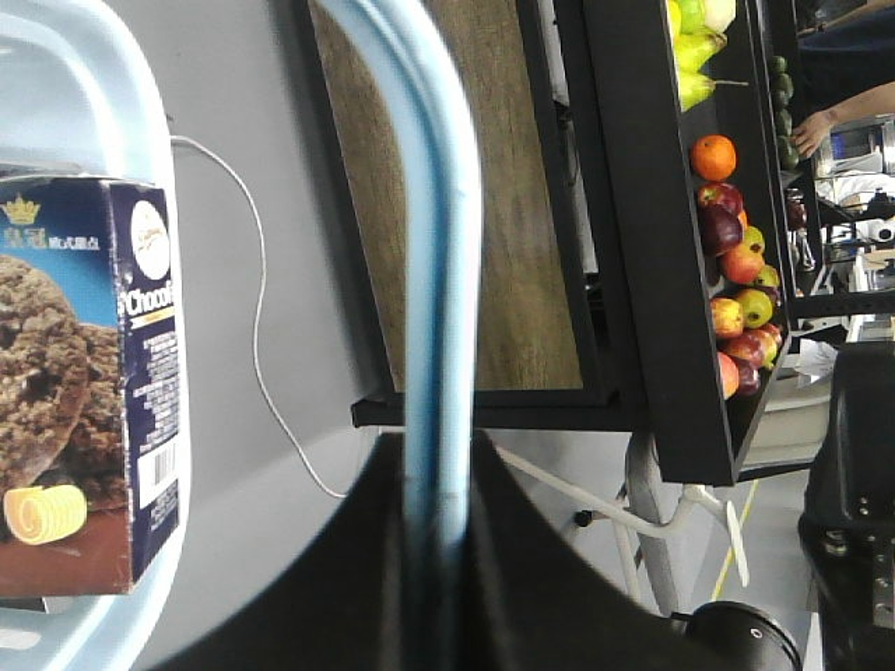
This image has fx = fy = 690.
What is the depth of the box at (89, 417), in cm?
21.1
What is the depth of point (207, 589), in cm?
118.5
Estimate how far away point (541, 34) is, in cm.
106.3
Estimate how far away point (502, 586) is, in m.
0.072
